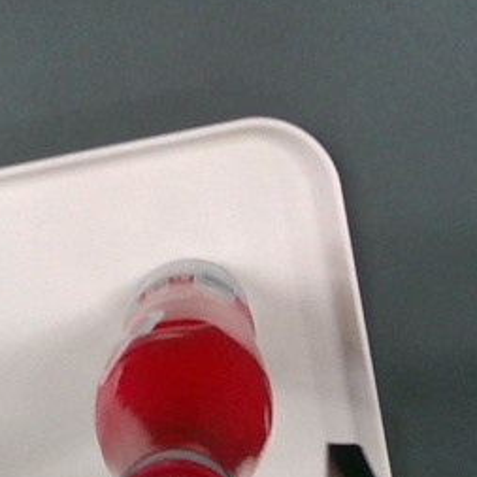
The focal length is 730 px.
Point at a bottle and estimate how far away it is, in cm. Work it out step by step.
Pixel: (183, 393)
Opposite edges: (100, 444), (263, 444)
Size in pixels = 263 - 100 = 163 px
Physical size ≈ 4.4 cm
Depth = focal length × physical size / size in pixels = 730 × 4.4 / 163 = 19.7 cm
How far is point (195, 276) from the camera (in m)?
0.294
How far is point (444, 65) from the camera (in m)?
0.302
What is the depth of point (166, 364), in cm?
20.2
